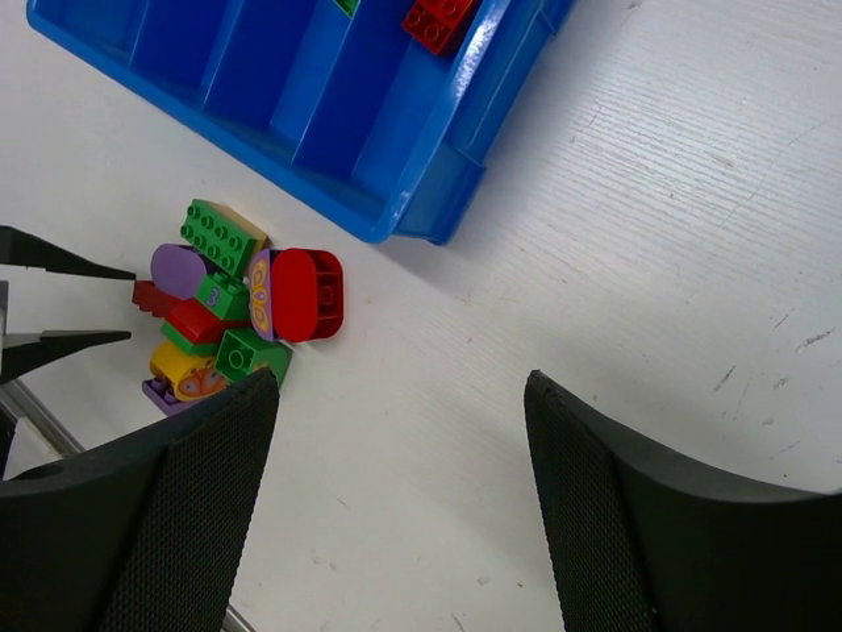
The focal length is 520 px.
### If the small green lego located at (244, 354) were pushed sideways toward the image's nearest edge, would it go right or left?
left

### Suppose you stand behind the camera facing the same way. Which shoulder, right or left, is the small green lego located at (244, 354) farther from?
right

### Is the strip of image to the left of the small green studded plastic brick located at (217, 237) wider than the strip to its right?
no

